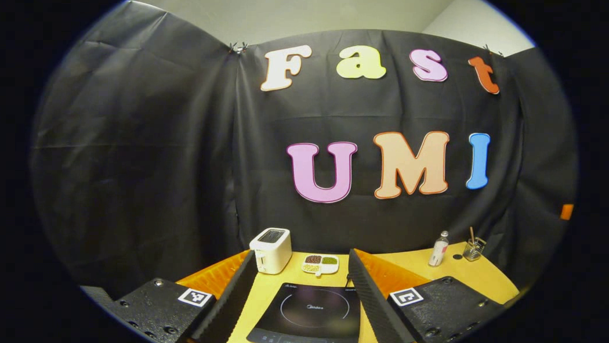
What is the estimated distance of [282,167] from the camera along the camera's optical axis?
2.903 ft

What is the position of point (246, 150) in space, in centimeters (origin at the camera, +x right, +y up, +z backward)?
(-29.3, 12.0, -90.0)

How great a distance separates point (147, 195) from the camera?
17.29 inches

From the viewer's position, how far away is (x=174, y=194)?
21.89 inches

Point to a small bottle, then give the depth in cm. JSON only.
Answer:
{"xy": [438, 248], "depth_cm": 55.7}

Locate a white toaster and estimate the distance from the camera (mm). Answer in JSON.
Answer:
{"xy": [271, 249], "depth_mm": 610}

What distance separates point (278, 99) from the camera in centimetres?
86.6

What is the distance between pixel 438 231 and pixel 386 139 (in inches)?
23.25

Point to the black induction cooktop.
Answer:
[305, 325]

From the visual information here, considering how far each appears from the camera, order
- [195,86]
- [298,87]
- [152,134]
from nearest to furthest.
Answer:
[152,134] → [195,86] → [298,87]

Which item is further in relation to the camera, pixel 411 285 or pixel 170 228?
pixel 170 228

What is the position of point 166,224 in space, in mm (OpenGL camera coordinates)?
(-493, -219, -502)

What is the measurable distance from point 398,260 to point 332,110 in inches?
33.56

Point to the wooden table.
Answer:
[477, 275]

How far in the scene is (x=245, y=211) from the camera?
2.905 ft

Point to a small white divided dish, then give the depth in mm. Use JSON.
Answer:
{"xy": [320, 264], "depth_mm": 679}

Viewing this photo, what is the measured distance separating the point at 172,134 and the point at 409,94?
1025 mm

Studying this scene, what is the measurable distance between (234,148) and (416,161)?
88.2 cm

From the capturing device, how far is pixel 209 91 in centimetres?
71.2

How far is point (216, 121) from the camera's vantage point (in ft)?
2.57

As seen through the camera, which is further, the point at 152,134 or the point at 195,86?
the point at 195,86

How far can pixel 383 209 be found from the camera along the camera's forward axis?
2.543ft
